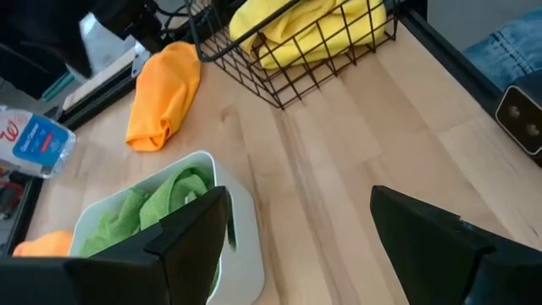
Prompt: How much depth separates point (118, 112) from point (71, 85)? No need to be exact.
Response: 123 in

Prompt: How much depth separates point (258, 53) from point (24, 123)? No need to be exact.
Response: 6 in

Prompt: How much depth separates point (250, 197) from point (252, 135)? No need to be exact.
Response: 2 in

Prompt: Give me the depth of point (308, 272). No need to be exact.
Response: 10 in

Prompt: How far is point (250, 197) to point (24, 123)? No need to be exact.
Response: 21 in

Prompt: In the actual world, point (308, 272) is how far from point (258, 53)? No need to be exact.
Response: 11 in

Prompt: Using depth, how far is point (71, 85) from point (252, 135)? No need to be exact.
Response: 174 in

